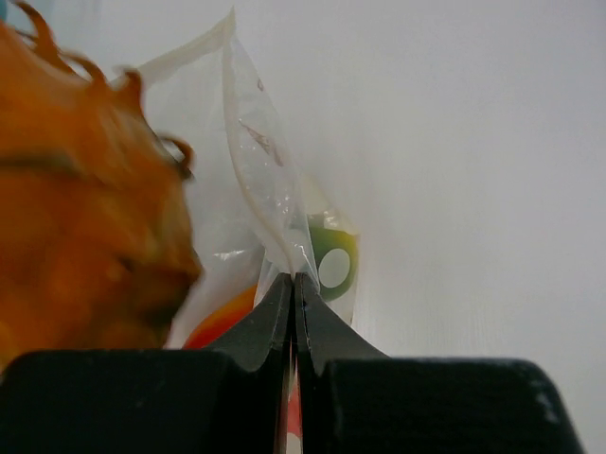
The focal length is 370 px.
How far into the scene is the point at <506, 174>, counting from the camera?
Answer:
Approximately 0.394 meters.
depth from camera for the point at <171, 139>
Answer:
Approximately 0.349 meters.
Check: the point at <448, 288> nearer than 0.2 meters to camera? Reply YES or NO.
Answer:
NO.
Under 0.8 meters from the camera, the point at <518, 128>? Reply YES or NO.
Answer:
YES.
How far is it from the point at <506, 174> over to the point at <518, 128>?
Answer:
Approximately 0.059 meters.
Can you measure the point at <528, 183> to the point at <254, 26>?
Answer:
Approximately 0.331 meters.
